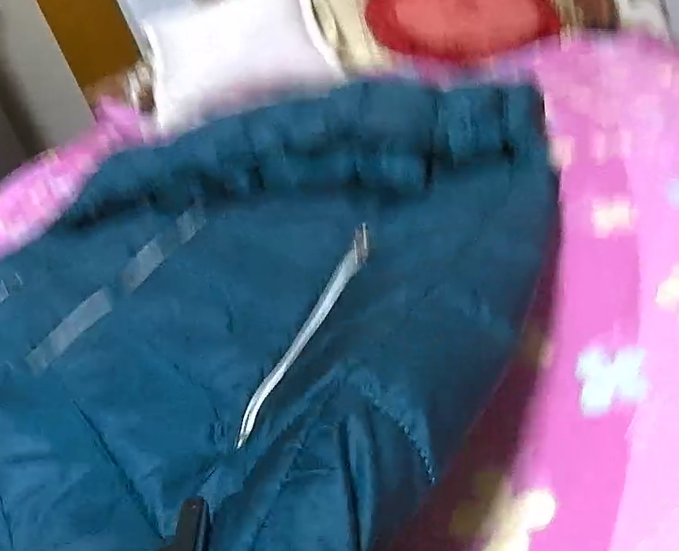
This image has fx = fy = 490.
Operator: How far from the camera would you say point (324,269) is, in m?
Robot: ~0.287 m
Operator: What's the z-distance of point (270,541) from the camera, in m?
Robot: ~0.087 m
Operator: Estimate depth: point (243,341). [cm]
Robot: ~24.0 cm
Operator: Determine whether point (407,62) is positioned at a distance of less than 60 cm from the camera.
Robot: nope
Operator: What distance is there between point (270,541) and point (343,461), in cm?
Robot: ~2.6 cm
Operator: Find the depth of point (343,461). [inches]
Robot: ~4.1 in
